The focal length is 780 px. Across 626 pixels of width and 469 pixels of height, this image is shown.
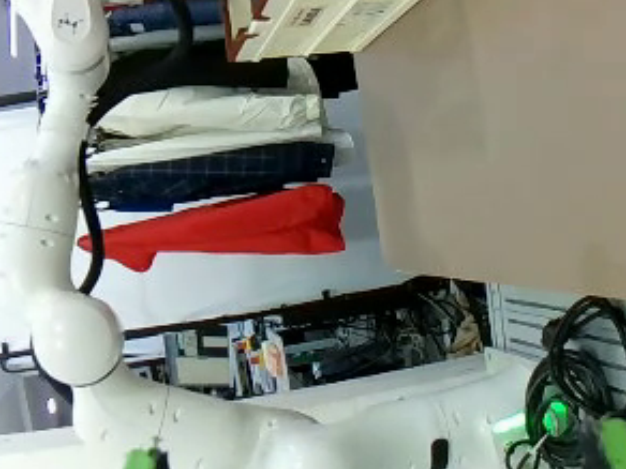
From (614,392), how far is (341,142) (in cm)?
146.7

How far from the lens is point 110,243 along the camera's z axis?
2202mm

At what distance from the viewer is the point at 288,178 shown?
2.214 metres

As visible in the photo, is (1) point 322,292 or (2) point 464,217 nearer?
(2) point 464,217

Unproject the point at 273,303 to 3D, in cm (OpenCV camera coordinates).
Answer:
(-14.3, 24.4, 272.6)

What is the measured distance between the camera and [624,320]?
79.8 centimetres

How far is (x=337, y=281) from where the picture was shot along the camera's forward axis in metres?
2.801

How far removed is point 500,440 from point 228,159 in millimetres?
1361

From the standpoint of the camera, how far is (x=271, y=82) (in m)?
2.094

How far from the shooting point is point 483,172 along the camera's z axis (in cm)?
81.9

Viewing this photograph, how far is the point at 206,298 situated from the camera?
267.1cm

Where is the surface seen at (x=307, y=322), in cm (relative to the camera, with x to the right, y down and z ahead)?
(-3.0, 44.1, 384.7)

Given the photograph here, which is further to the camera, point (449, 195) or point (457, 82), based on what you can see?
point (449, 195)

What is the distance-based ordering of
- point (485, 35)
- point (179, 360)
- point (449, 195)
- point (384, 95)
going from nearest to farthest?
point (485, 35) → point (449, 195) → point (384, 95) → point (179, 360)

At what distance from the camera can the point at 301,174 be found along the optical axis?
2224mm

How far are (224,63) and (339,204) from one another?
52.1cm

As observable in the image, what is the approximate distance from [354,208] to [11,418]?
3485 mm

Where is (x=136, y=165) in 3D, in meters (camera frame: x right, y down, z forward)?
(-0.500, -0.190, 2.124)

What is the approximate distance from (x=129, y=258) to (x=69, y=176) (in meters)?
1.304

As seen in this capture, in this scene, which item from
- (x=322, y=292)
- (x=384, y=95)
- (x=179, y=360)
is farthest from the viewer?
(x=179, y=360)

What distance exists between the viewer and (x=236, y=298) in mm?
2698

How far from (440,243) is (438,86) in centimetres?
20.1

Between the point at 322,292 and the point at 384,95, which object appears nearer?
the point at 384,95
